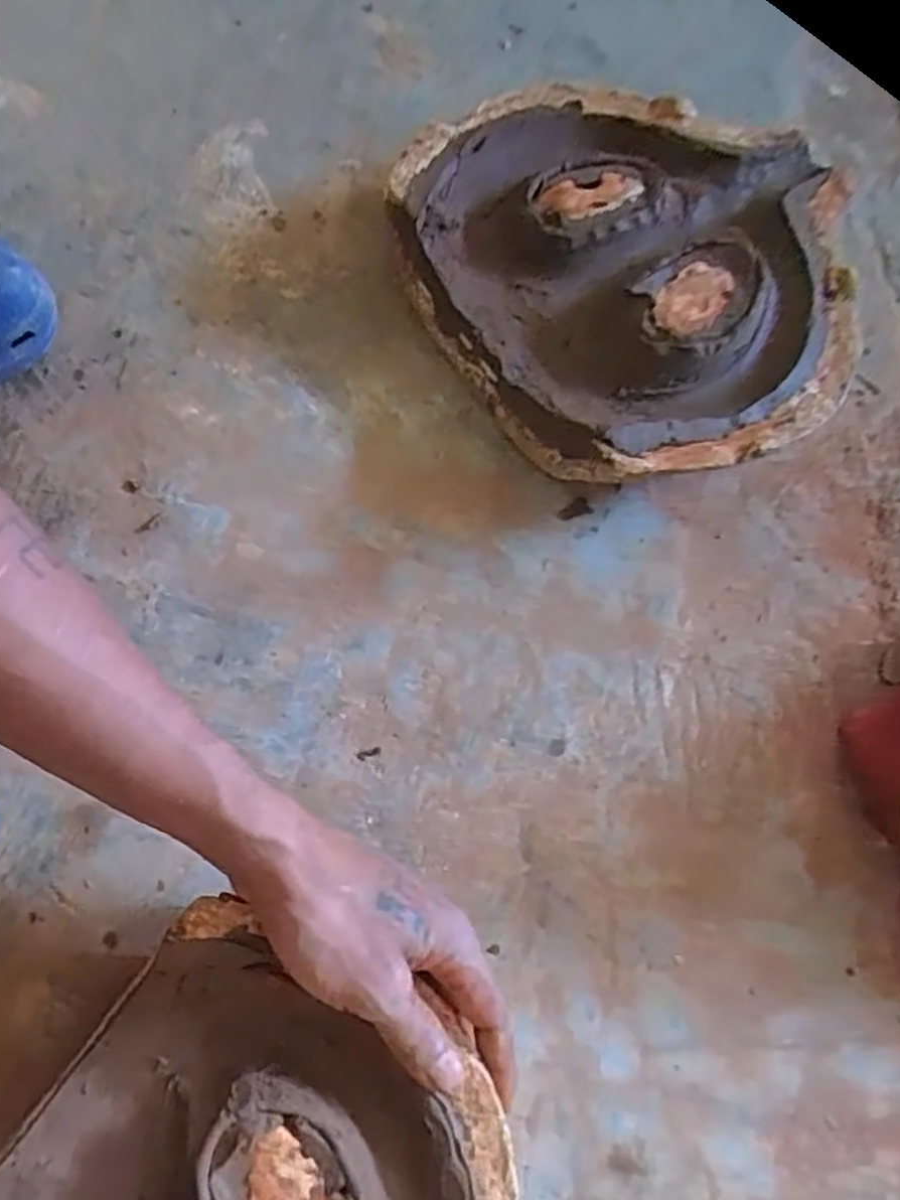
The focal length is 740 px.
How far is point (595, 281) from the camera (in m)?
0.426
